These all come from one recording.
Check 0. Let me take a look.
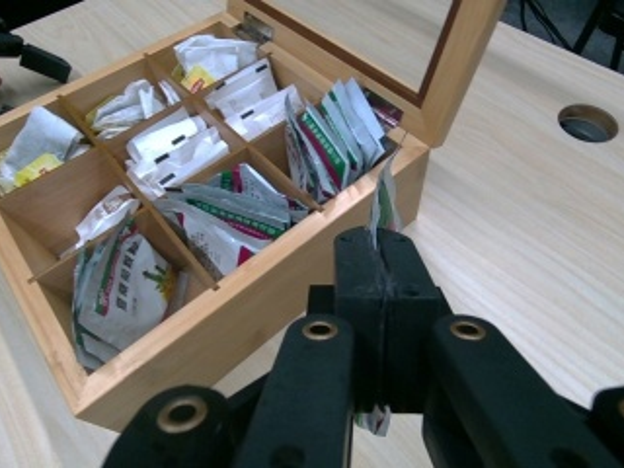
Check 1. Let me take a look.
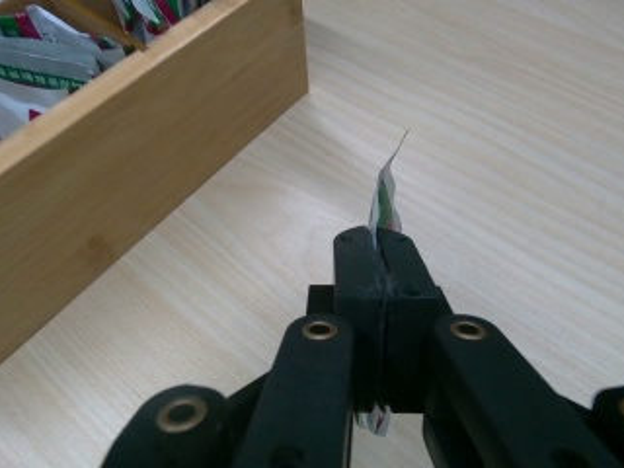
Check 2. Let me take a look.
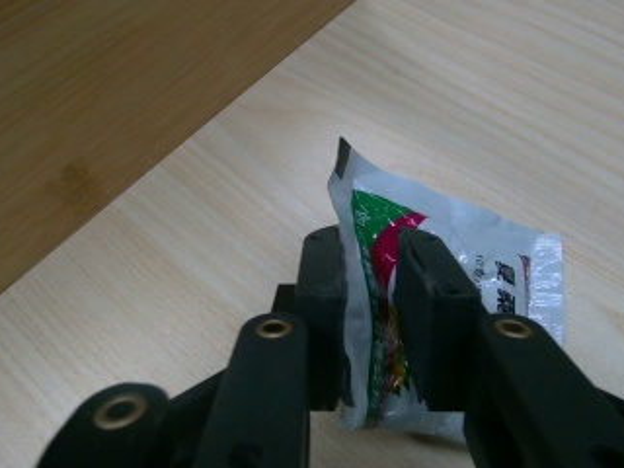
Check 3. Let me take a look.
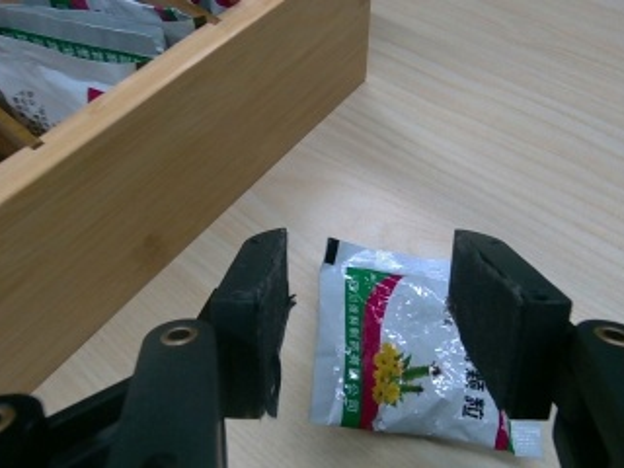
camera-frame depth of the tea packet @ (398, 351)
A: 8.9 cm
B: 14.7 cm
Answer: B
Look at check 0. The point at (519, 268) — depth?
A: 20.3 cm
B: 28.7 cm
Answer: B
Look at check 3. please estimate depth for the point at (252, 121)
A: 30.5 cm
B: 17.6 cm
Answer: B
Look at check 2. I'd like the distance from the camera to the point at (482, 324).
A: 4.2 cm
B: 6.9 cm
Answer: B
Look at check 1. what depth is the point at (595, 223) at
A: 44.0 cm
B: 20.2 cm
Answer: B
